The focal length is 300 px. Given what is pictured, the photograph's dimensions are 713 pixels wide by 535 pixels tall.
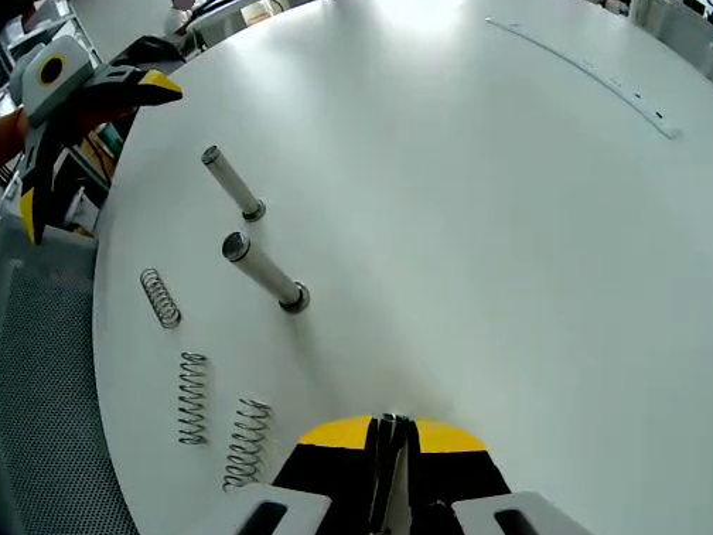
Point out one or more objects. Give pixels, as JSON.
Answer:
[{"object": "pin", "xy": [382, 474]}]

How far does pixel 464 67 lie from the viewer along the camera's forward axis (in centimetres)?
23.0

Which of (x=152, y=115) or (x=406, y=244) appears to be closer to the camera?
(x=406, y=244)

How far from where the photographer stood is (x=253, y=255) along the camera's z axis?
10.7cm

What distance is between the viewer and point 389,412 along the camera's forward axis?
123 mm

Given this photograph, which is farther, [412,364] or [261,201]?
[261,201]

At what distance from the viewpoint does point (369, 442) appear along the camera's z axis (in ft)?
0.276

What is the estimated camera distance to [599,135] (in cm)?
16.6

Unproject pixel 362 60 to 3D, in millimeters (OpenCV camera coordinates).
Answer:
(1, -223, 267)

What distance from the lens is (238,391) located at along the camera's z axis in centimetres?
14.2

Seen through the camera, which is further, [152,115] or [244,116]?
[152,115]

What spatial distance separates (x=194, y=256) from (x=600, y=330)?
0.831 ft

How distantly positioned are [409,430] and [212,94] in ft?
1.392

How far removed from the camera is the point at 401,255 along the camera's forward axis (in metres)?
0.156

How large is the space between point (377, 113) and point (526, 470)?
0.822ft

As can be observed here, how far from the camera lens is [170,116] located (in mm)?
331

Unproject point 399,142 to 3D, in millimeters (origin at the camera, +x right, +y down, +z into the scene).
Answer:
(28, -87, 194)

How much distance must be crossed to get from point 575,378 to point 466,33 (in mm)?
387
